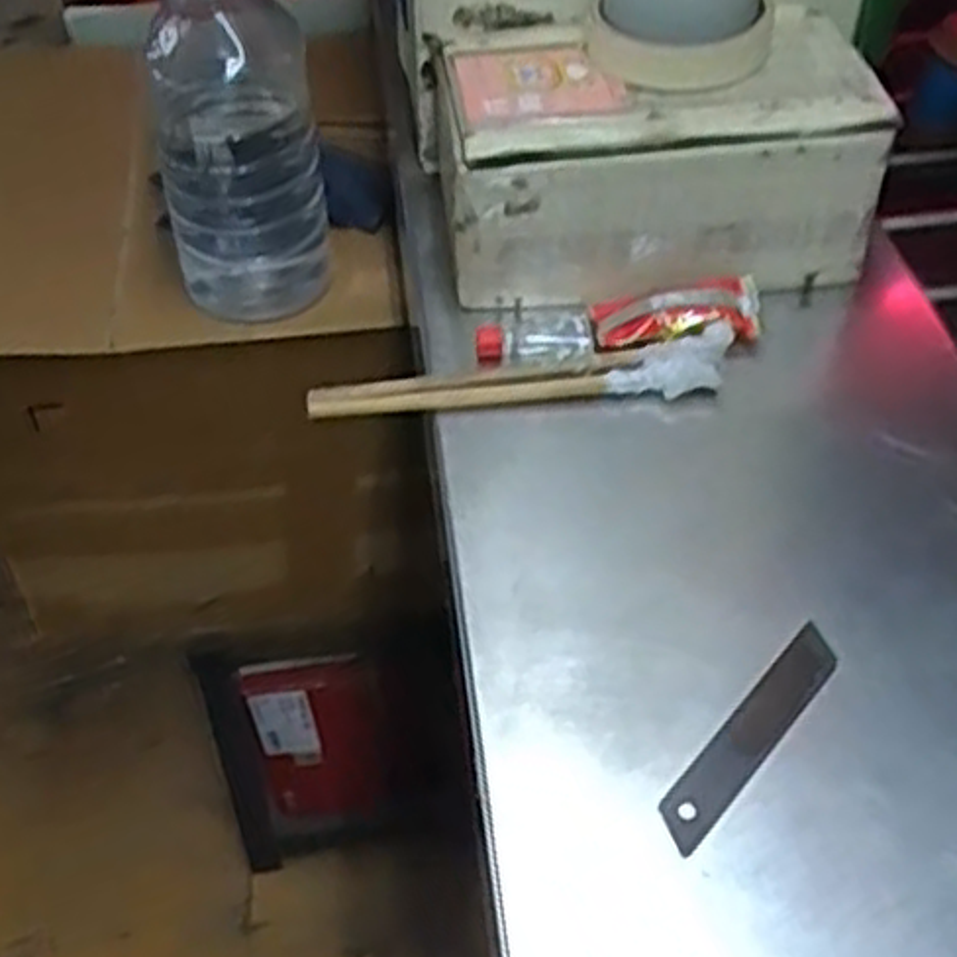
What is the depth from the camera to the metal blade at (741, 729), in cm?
41.5
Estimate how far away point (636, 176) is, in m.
0.550
